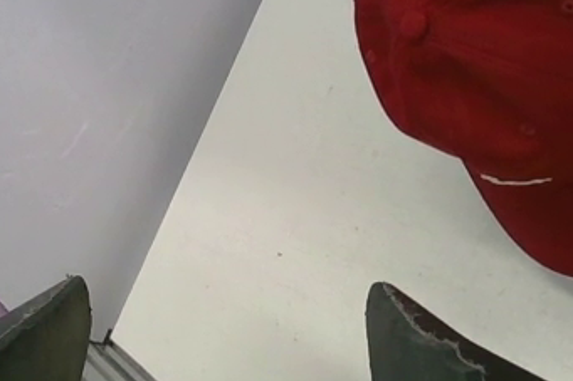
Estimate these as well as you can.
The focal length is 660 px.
**For the quickest grab of the red hat, should the gripper parked at the left or right edge of the picture be used?**
right

**Which direction of camera yaw, right or left, would take the red hat farther from the middle of the image?**
left

